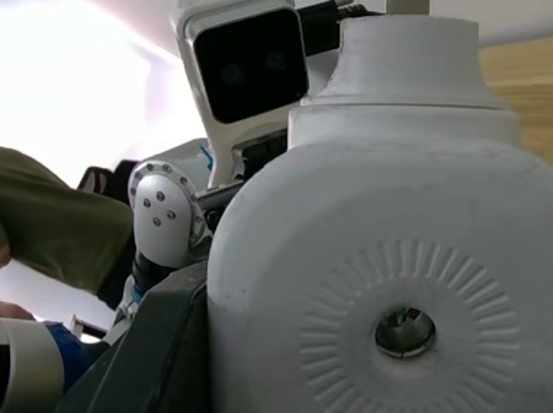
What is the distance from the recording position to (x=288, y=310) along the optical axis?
2.98 inches

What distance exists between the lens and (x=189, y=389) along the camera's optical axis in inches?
2.89

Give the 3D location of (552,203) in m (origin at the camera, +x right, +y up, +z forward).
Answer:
(0.036, 0.000, 0.070)

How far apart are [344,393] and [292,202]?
0.089ft

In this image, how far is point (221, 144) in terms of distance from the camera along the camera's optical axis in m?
0.221

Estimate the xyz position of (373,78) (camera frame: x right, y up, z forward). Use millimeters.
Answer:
(15, 19, 83)

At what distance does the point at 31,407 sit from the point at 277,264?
30.6cm

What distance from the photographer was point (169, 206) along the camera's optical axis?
1.045 feet

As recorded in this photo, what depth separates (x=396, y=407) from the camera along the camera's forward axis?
77mm

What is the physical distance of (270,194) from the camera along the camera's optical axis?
0.252 ft

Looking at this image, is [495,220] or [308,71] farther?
[308,71]

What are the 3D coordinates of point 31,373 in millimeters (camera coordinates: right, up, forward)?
(-135, -93, 330)

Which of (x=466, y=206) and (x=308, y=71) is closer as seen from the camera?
(x=466, y=206)

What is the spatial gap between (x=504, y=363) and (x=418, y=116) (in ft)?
0.119

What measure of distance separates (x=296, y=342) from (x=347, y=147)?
0.027 m

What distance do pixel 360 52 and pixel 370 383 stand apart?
0.159 feet

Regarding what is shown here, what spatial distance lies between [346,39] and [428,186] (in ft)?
0.099

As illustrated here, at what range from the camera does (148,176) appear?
32.0 cm

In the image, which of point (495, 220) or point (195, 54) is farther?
point (195, 54)

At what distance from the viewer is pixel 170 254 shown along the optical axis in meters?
0.330

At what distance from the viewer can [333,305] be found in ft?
0.248
